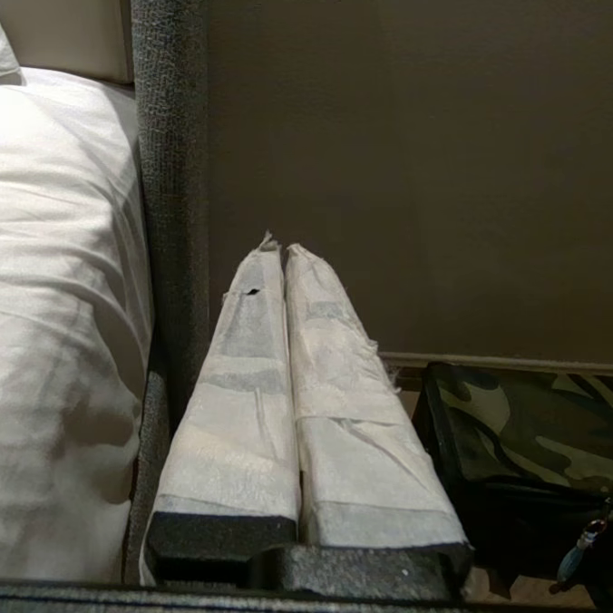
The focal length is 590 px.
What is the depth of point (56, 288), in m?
0.353
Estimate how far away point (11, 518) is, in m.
0.254
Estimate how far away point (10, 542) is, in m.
0.251
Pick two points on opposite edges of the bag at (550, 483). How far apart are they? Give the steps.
True span ≈ 28.2 cm
Opposite edges: (520, 573), (587, 376)
Span in the image = √((587 − 520)² + (573 − 376)²) = 208 px
